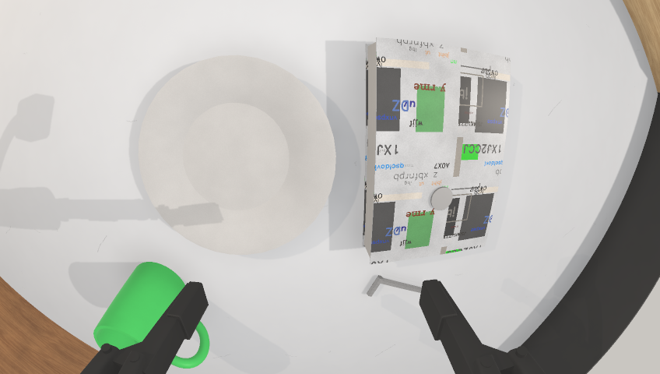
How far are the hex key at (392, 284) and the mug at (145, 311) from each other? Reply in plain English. About 23.4 centimeters.
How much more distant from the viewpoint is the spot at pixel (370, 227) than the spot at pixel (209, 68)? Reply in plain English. Around 5.5 centimeters, I think.
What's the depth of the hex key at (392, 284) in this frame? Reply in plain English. I'd say 26.4 centimeters.
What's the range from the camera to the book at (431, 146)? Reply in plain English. That's 19.3 centimeters.
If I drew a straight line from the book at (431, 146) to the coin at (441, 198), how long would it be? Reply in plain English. About 4.3 centimeters apart.
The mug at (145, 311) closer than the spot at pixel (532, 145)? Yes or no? Yes.
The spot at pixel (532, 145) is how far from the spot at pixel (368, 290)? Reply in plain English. Roughly 23.6 centimeters.
